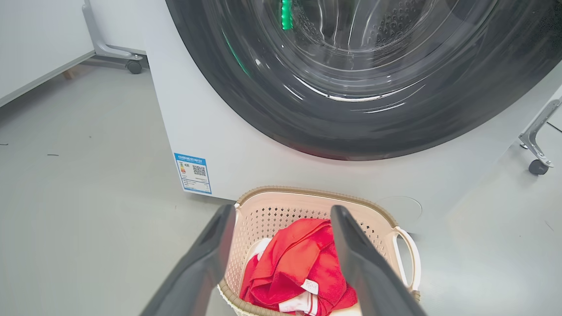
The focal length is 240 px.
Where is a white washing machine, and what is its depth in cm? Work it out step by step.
Pixel: (364, 98)
Opposite edges: (162, 115), (538, 115)
Span in pixels = 538 − 162 = 376 px
True span ≈ 55.4 cm
Depth = focal length × true span ÷ span in pixels = 240 × 55.4 ÷ 376 = 35.4 cm
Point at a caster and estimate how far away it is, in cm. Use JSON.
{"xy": [536, 168], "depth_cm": 79.5}
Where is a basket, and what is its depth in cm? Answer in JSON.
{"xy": [270, 206], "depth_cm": 43.9}
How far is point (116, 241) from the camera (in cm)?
46.5
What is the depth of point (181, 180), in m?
0.521
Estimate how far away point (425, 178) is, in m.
0.406
